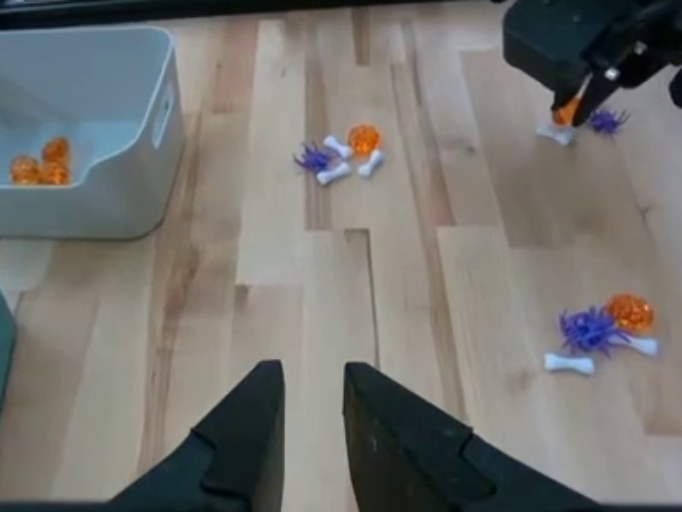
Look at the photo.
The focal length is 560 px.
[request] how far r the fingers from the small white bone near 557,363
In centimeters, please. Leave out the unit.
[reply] 24.9
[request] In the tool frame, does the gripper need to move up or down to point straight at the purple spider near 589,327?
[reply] down
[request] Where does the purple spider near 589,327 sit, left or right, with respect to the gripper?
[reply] right
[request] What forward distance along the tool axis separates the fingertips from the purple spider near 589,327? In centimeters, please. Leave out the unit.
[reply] 19.2
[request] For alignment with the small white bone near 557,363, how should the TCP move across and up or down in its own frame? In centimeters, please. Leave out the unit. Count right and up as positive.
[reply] 15.0, -8.8
